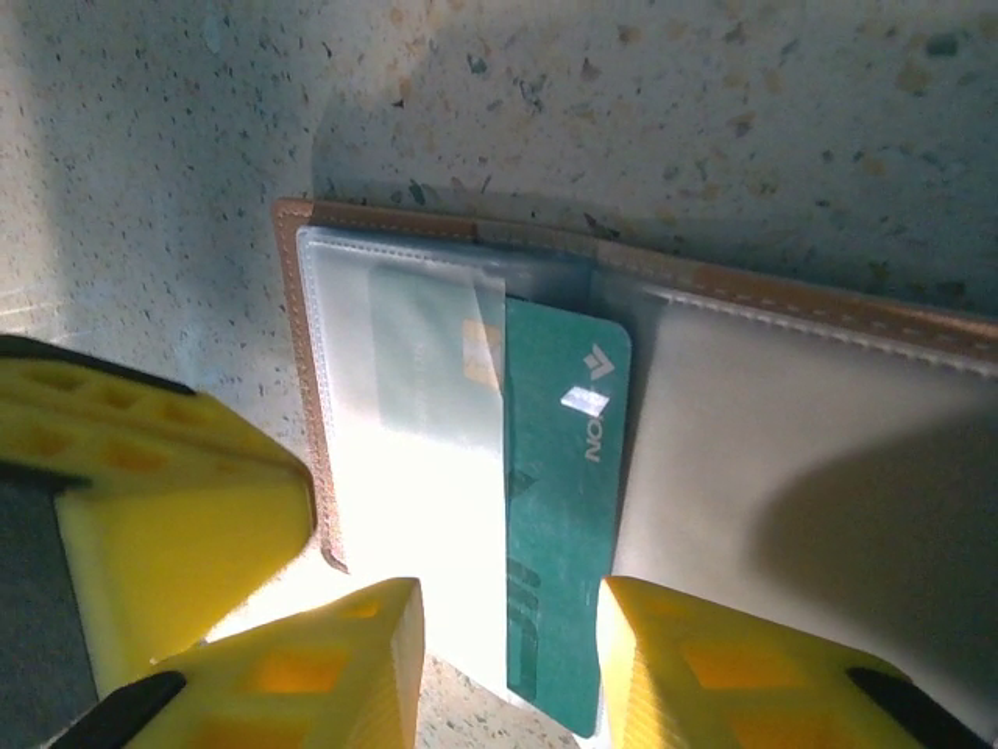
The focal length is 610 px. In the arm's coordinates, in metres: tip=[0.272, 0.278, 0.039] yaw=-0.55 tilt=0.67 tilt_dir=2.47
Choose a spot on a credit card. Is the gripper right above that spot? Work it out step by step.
Credit card: pixel (562, 514)
Going straight down, the gripper lands at: (571, 551)
Gap right in the image ≈ -0.002 m
Gap up in the image ≈ 0.007 m
Image right, in the arm's axes = (cos(yaw), sin(yaw)) = (cos(-0.55), sin(-0.55)) = (0.853, -0.523)
Image up, in the arm's axes = (-sin(yaw), cos(yaw)) = (0.523, 0.853)
Move = gap right × image right + gap up × image up = -0.002 × (0.853, -0.523) + 0.007 × (0.523, 0.853) = (0.002, 0.007) m
New position = tip + move = (0.272, 0.278) + (0.002, 0.007) = (0.274, 0.285) m
Distance to move = √(0.002² + 0.007²) = 0.007 m
Lined up (within 0.02 m)? 0.007 < 0.02, so yes
